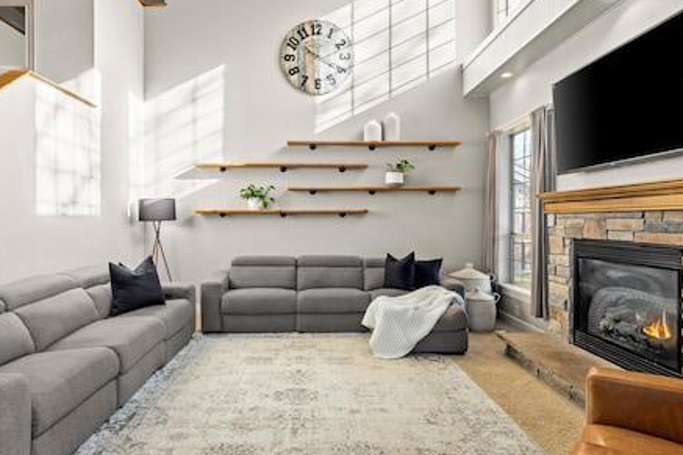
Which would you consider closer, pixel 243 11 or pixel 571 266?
pixel 571 266

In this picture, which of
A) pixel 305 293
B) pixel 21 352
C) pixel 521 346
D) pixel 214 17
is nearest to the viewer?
pixel 21 352

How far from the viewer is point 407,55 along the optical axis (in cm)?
657

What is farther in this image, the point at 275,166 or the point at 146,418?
the point at 275,166

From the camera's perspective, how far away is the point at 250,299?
17.3 feet

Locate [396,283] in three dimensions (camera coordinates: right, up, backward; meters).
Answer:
(0.57, -0.59, -5.67)

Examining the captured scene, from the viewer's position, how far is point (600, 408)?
2015 mm

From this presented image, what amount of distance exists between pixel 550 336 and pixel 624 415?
8.93 ft

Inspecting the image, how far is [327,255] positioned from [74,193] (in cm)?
279

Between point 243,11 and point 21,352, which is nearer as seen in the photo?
point 21,352

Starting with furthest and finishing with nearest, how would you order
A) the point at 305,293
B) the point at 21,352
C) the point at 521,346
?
the point at 305,293, the point at 521,346, the point at 21,352

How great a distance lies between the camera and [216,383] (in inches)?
145

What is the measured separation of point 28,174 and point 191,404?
2126 millimetres

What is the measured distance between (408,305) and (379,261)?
1331mm

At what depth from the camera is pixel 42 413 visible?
2.23 metres

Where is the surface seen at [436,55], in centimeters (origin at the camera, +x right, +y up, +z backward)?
(116, 211, -659)

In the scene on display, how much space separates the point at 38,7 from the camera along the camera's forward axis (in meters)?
5.02

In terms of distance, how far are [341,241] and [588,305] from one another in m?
3.11

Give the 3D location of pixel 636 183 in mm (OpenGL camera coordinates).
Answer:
(1860, 277, -3450)

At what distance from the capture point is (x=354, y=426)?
2.98 metres

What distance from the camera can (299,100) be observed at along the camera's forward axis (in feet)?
21.4

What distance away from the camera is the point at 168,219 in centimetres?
586

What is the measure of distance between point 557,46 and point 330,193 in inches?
117
